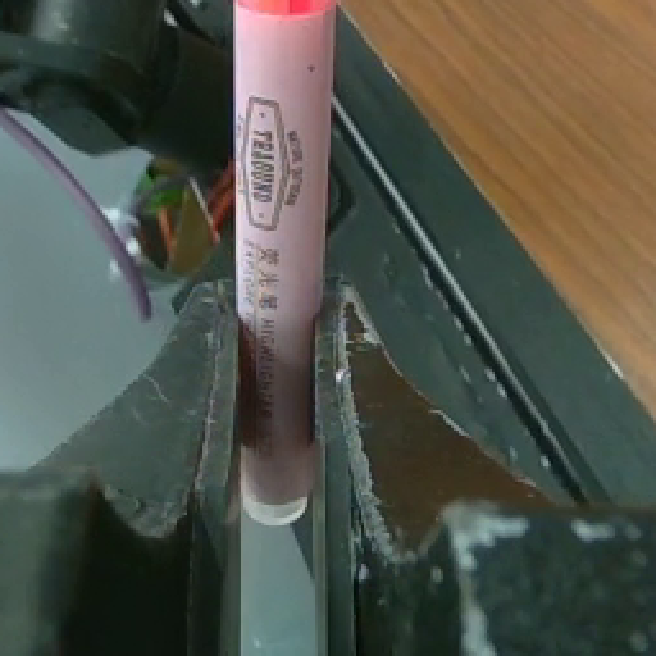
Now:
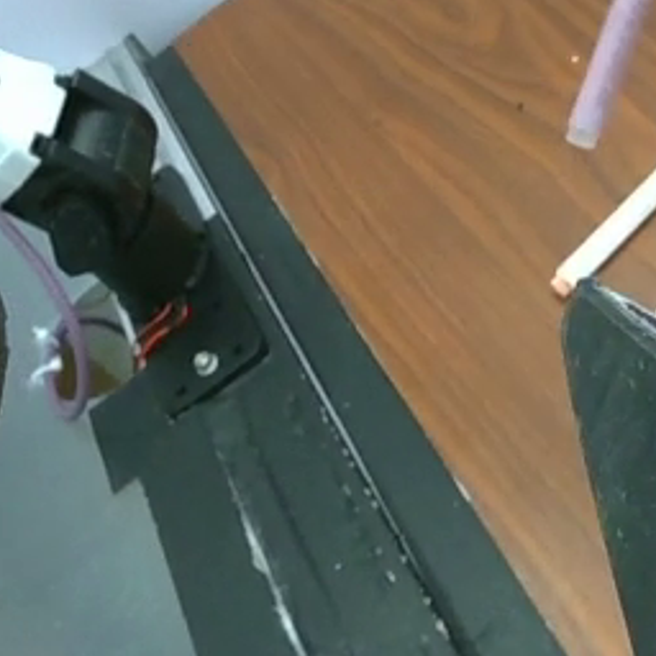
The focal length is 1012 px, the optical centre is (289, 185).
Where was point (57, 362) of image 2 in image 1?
[134, 245]
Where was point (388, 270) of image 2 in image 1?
[482, 71]
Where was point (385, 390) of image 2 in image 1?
[498, 235]
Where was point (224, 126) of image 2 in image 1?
out of view
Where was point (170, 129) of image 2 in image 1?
out of view
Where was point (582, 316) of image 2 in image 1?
on the gripper
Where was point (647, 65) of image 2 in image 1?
out of view
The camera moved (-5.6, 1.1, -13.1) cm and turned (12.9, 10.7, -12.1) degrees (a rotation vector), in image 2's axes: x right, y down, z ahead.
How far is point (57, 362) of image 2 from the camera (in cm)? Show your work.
Match in image 1: (134, 245)
Lens distortion: small
Corrected for the turn = (134, 245) rotated by (-12.9, -10.7, 12.1) degrees = (-112, 430)
Shift in x = -112 - 57 = -169 px
Pixels from centre = -112 - 289 = -401 px
Depth = (focal length * move right - pixels from centre * move ahead) / shift = (1012 * (-5.6) - (-401) * (-13.1)) / (-169) = (-5667.2 - 5253.1) / (-169) = -10920.3 / (-169) = 64.6 cm
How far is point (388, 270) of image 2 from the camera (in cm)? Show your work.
Match in image 1: (482, 71)
Lens distortion: small
Corrected for the turn = (482, 71) rotated by (-12.9, -10.7, 12.1) degrees = (287, 321)
Shift in x = 287 - 388 = -101 px
Pixels from centre = 287 - 289 = -2 px
Depth = (focal length * move right - pixels from centre * move ahead) / shift = (1012 * (-5.6) - (-2) * (-13.1)) / (-101) = (-5667.2 - 26.2) / (-101) = -5693.4 / (-101) = 56.4 cm
